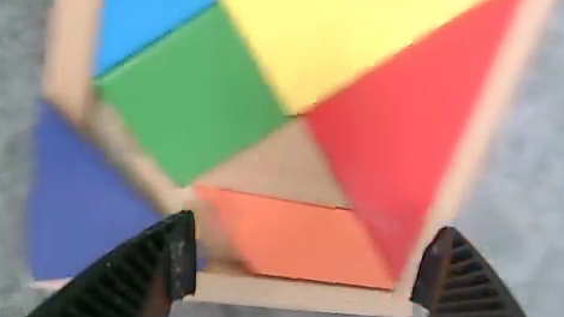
In comparison with the green square, is the red triangle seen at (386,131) positioned left or right in the photo? Format: JSON
=> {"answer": "right"}
Hey, can you tell me if the green square is narrower than 3 in? Format: JSON
=> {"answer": true}
